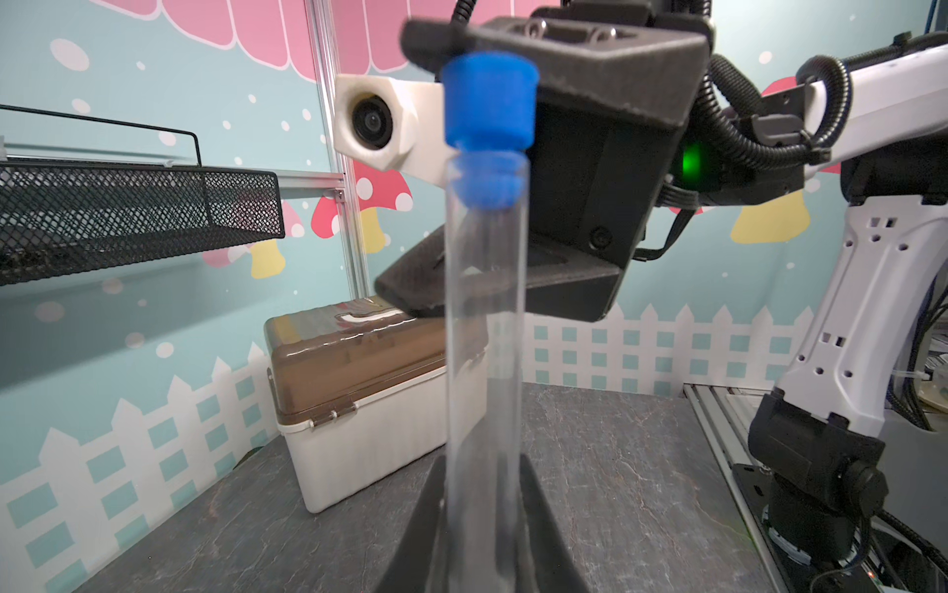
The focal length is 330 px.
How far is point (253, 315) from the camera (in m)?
0.602
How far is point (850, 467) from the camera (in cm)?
28.9
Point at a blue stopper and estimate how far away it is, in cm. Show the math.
Position in the image: (485, 116)
Edge pixels: (445, 101), (535, 101)
Size in the image = 535 − 445 = 90 px
Actual size ≈ 1.7 cm
Depth = focal length × actual size ÷ size in the image = 330 × 1.7 ÷ 90 = 6.2 cm
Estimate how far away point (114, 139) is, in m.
0.416
